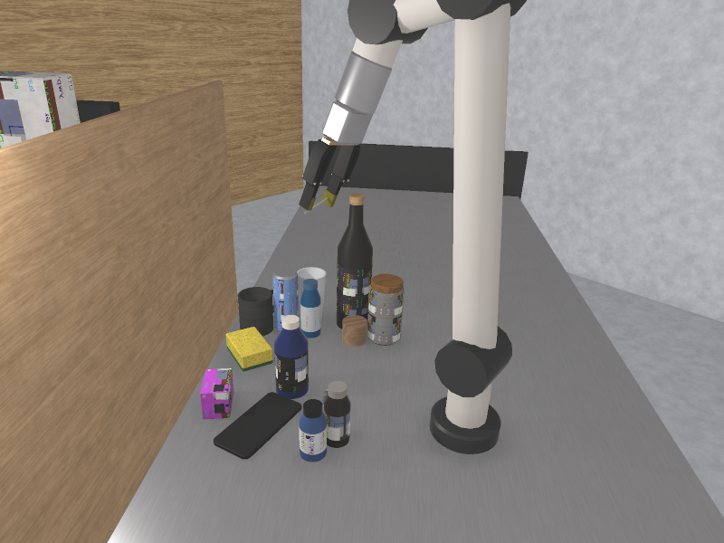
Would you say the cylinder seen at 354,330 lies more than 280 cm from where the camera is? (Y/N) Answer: N
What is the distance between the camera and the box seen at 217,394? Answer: The camera is 91 cm from the box seen at 217,394.
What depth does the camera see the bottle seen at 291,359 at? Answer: Looks like 95 cm.
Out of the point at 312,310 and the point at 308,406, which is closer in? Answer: The point at 308,406.
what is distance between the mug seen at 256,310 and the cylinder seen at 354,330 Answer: Around 21 cm.
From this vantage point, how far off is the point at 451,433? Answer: 87 cm, roughly.
